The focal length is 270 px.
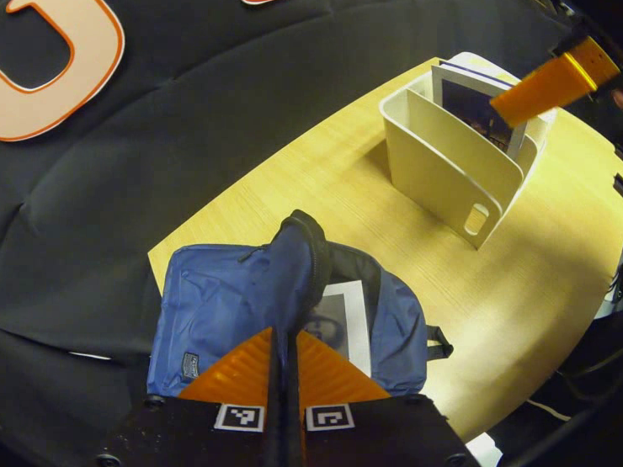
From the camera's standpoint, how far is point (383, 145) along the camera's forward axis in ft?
1.827

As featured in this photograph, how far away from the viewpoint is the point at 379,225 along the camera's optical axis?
0.477 m

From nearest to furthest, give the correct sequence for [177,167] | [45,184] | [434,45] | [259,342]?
[259,342] < [45,184] < [177,167] < [434,45]

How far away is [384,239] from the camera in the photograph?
1.516 feet

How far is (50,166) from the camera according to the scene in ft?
0.894

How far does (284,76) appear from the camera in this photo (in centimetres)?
43.8

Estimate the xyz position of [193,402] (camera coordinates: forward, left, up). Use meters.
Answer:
(0.063, 0.035, -0.062)

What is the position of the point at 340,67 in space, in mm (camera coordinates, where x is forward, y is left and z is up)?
(499, -81, 421)

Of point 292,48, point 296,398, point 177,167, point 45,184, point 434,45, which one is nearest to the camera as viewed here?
point 296,398

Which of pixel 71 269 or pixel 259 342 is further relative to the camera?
pixel 71 269

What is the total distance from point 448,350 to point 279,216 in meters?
0.422

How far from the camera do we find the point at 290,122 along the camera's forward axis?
22.15 inches

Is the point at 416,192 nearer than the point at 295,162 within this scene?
Yes

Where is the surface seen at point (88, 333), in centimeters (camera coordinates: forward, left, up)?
(40.8, 48.4, -26.7)

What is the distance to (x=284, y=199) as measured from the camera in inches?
22.14

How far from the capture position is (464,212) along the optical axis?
362 millimetres

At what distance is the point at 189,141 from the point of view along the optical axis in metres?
0.439

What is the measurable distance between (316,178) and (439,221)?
0.270 metres

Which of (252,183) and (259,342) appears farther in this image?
(252,183)

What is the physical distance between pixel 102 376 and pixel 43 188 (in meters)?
0.489

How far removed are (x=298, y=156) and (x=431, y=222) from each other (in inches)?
13.49

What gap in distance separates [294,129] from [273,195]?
0.191 metres

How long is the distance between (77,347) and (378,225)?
70.9cm
